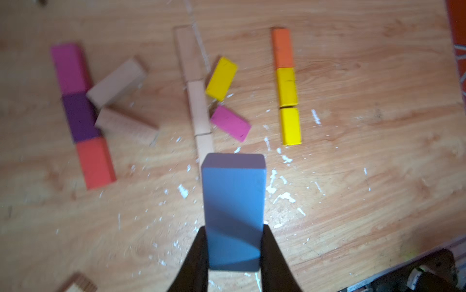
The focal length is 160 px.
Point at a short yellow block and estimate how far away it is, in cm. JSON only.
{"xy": [285, 73], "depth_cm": 27.2}
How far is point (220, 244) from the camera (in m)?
0.085
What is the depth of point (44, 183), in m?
0.216
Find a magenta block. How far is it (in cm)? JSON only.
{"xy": [227, 121], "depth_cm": 25.0}
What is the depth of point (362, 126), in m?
0.313
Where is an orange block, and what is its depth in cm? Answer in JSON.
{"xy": [93, 149], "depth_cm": 21.5}
